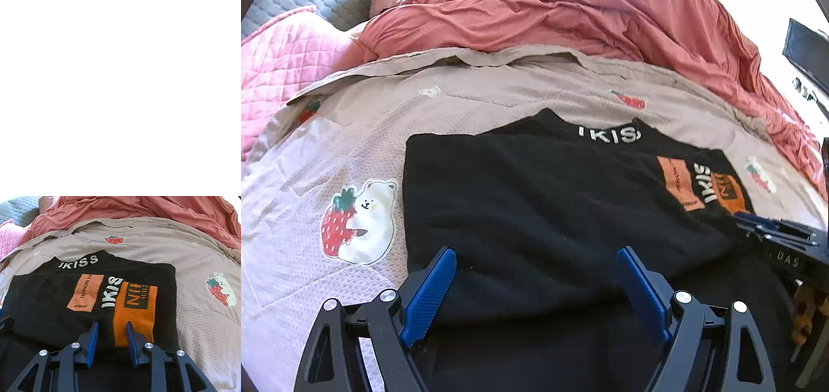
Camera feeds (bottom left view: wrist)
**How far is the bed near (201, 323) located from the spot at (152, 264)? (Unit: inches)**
5.1 in.

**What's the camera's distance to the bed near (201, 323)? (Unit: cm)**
12.4 cm.

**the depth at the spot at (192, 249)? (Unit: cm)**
25.1 cm.

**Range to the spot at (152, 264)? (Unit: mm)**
184 mm.

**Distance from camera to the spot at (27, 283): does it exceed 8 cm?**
Yes.

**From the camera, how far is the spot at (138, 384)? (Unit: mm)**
83 mm.

